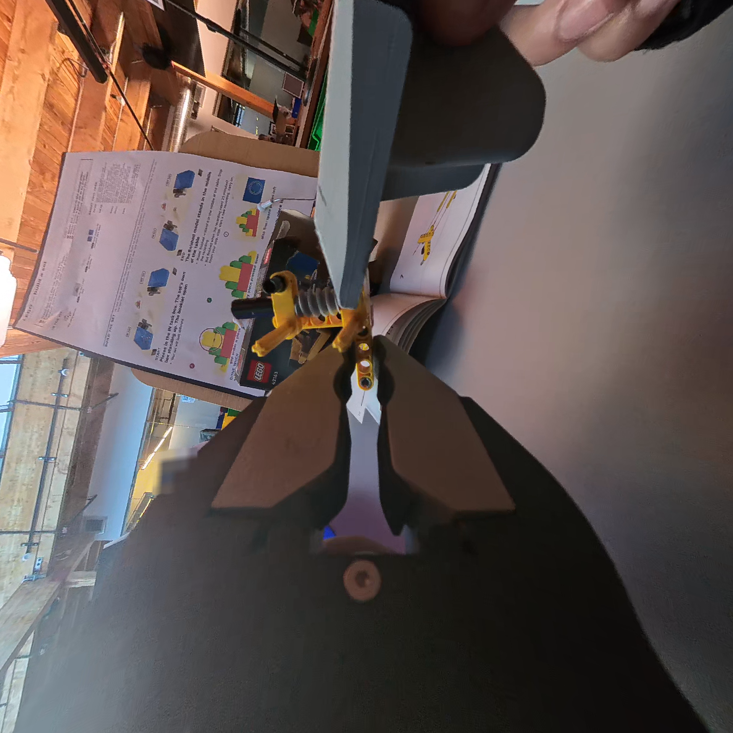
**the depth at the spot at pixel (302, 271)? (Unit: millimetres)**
304 millimeters

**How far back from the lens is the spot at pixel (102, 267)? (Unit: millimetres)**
427 millimeters

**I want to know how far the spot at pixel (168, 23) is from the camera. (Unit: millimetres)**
4581 millimeters

